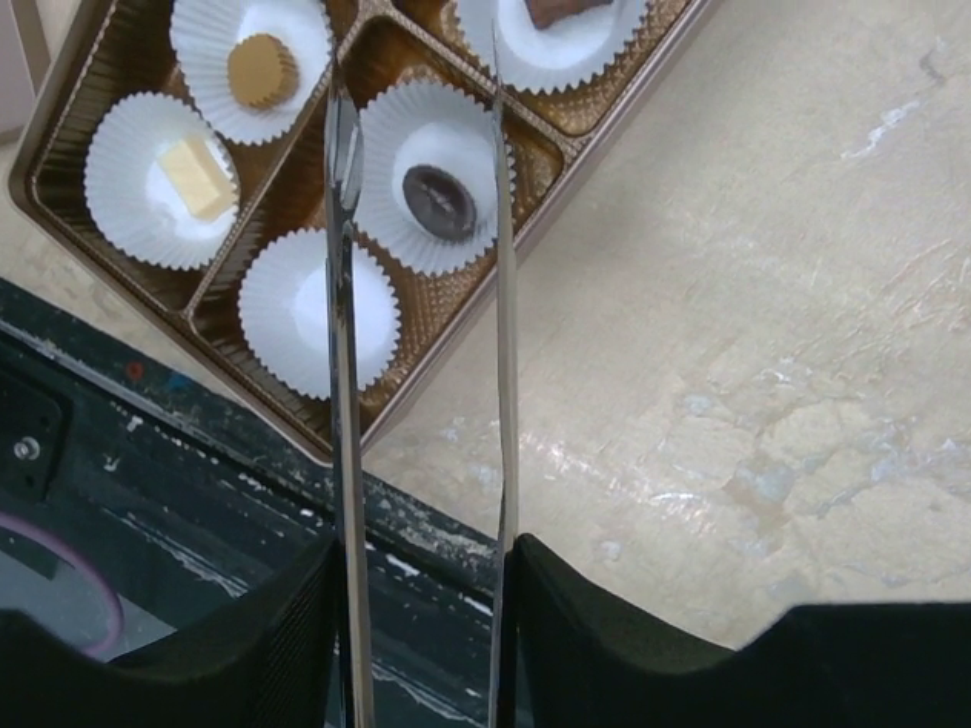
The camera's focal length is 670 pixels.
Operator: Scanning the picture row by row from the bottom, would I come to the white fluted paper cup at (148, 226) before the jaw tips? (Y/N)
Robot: N
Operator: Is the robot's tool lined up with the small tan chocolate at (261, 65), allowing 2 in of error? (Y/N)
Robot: N
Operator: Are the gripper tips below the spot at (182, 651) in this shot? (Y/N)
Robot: N
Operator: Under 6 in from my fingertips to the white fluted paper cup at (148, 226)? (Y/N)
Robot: N
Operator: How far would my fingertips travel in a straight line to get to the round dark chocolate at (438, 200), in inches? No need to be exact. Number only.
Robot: 7
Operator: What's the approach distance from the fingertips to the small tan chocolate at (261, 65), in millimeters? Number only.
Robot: 221
